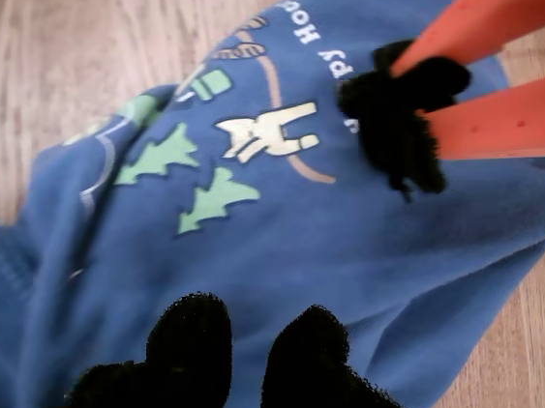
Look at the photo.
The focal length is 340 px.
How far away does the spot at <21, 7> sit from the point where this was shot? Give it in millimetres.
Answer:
roughly 160 mm
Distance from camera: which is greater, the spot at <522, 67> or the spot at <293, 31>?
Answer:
the spot at <522, 67>
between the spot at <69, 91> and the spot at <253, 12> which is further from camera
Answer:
the spot at <253, 12>
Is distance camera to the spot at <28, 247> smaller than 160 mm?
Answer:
yes
